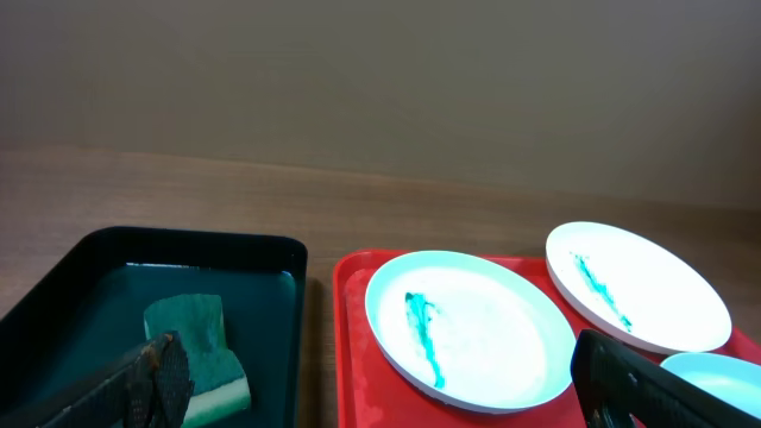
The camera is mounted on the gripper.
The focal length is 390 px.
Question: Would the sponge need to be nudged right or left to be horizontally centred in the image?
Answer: right

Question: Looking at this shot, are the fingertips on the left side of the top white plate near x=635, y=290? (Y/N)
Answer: Y.

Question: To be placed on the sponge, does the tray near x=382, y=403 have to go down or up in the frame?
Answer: up

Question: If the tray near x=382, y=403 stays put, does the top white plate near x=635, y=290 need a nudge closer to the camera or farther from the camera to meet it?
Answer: closer

